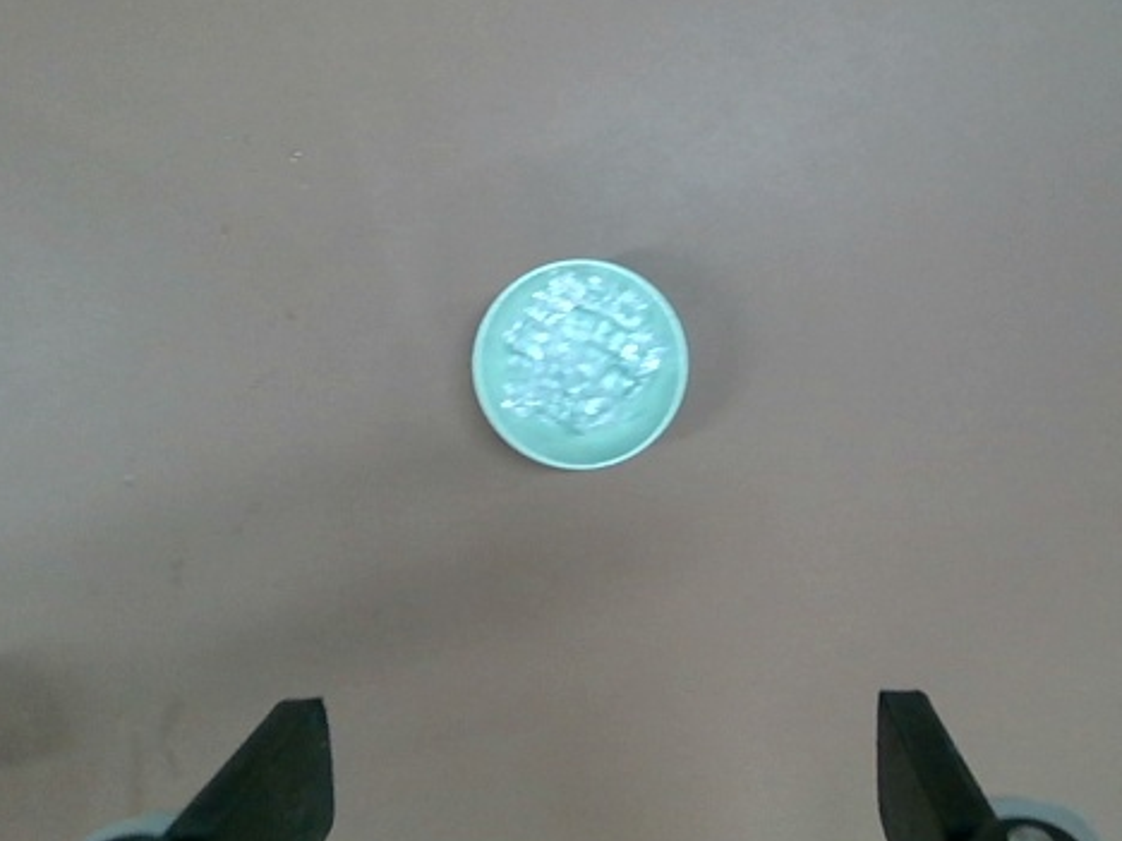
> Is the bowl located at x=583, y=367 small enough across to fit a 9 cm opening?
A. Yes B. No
B
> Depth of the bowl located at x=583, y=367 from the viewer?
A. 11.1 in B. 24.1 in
B
